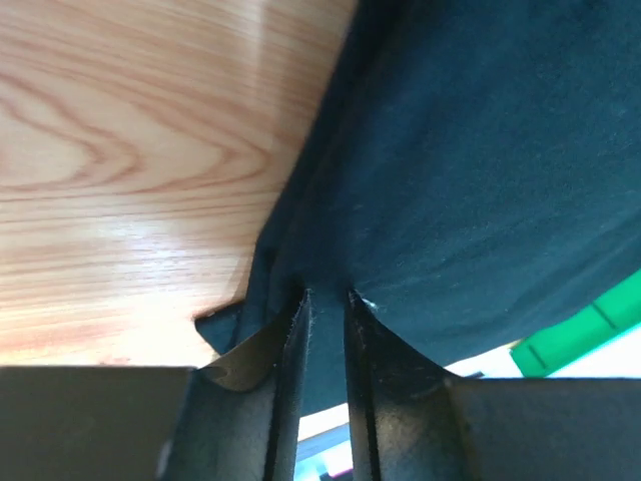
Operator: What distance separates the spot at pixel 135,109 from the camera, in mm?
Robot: Somewhere near 70 mm.
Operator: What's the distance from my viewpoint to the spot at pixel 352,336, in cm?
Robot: Close to 11.1 cm.
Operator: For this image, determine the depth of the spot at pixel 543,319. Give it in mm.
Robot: Roughly 271 mm.
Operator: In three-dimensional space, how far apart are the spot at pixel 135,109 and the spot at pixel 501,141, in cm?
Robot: About 9.5 cm apart.
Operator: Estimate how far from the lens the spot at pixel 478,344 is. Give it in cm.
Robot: It's roughly 26.3 cm from the lens.
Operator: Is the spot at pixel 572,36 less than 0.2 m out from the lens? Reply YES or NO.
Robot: YES
